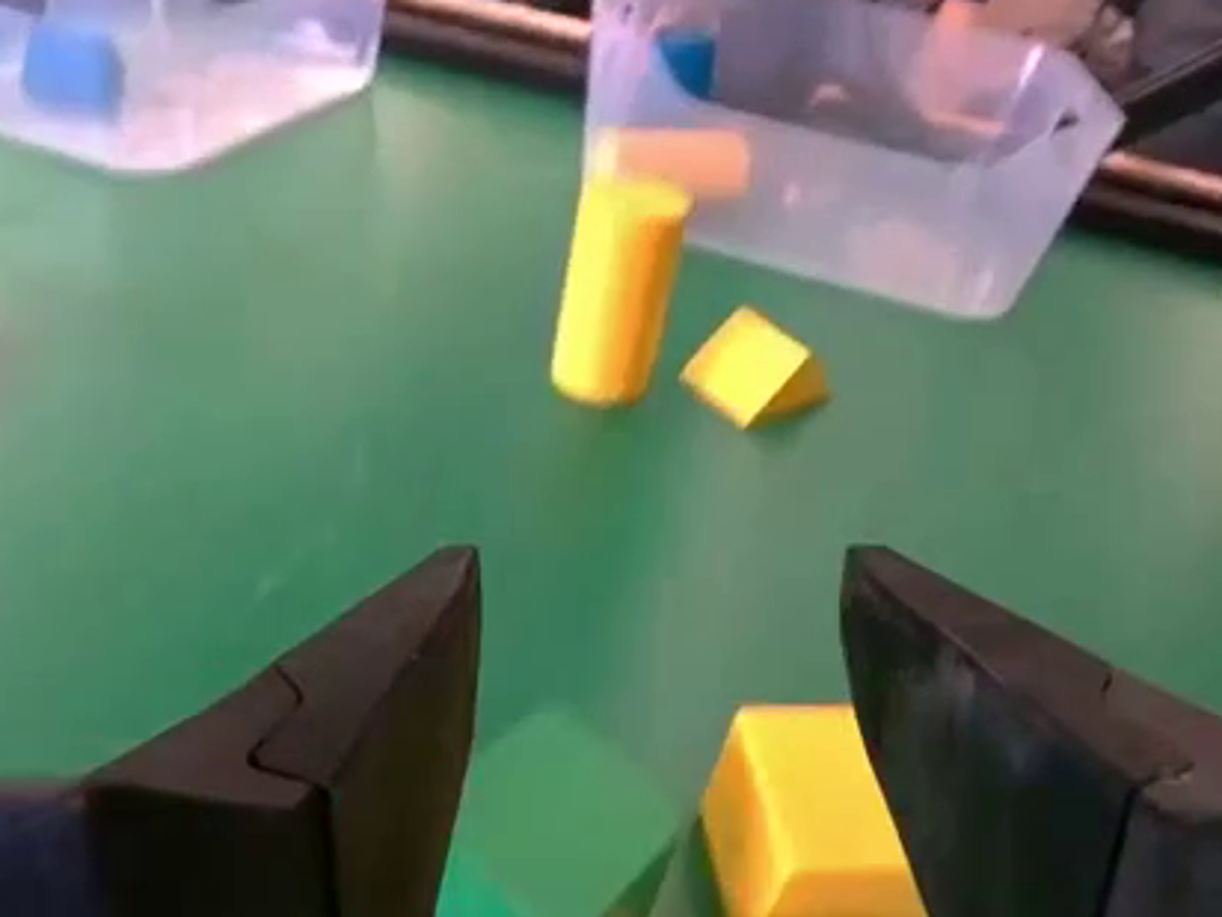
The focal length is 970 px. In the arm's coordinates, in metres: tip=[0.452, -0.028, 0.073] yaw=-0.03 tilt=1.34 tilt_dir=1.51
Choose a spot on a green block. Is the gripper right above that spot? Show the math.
Green block: pixel (567, 820)
Spot straight below the gripper: (597, 852)
Error right in the picture: about -0.004 m
Error up in the picture: about 0.004 m
Picture right, in the arm's axes = (cos(yaw), sin(yaw)) = (cos(-0.03), sin(-0.03)) = (1.000, -0.030)
Picture up, in the arm's axes = (-sin(yaw), cos(yaw)) = (0.030, 1.000)
Move = error right * picture right + error up * picture up = -0.004 * (1.000, -0.030) + 0.004 * (0.030, 1.000) = (-0.004, 0.004) m
Goal = tip + move = (0.452, -0.028) + (-0.004, 0.004) = (0.448, -0.024) m
Length of the move = sqrt((-0.004)^2 + 0.004^2) = 0.006 m
Lined up (within 0.02 m)? 0.006 < 0.02, so yes
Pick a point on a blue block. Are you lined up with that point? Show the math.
Blue block: pixel (75, 63)
Spot straight below the gripper: (597, 852)
Error right in the picture: about -0.191 m
Error up in the picture: about 0.273 m
Picture right, in the arm's axes = (cos(yaw), sin(yaw)) = (cos(-0.03), sin(-0.03)) = (1.000, -0.030)
Picture up, in the arm's axes = (-sin(yaw), cos(yaw)) = (0.030, 1.000)
Move = error right * picture right + error up * picture up = -0.191 * (1.000, -0.030) + 0.273 * (0.030, 1.000) = (-0.183, 0.279) m
Goal = tip + move = (0.452, -0.028) + (-0.183, 0.279) = (0.269, 0.251) m
Length of the move = sqrt((-0.183)^2 + 0.279^2) = 0.334 m
Lined up (within 0.02 m)? 0.334 >= 0.02, so no
